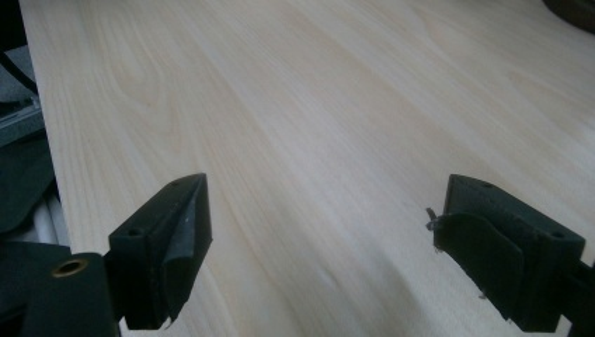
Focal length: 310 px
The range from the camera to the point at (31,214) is 23.9 centimeters.
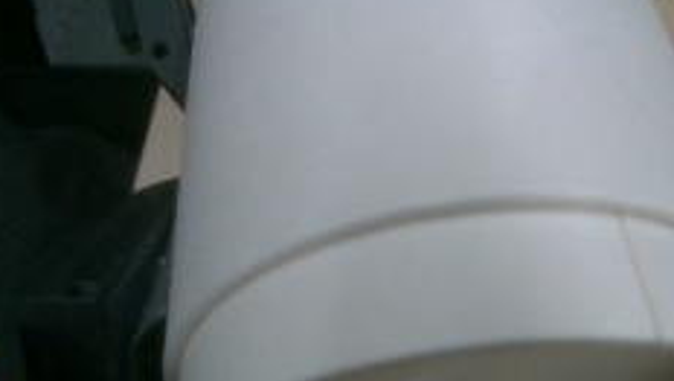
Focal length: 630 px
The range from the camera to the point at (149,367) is 7.3 centimeters.
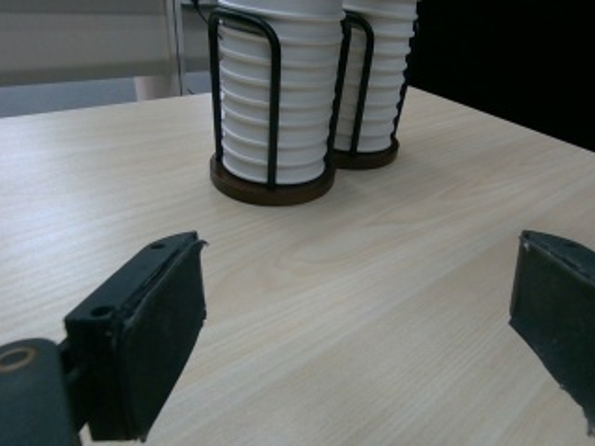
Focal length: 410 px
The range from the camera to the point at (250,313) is 21.7 centimeters.
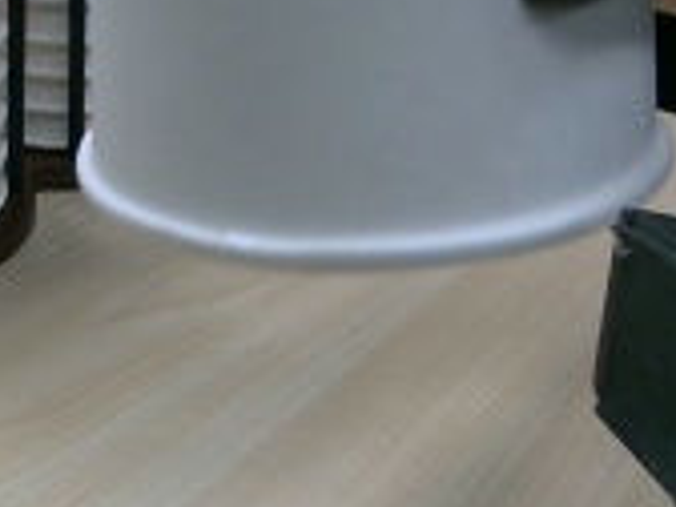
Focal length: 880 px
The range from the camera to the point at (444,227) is 8.6 centimeters.
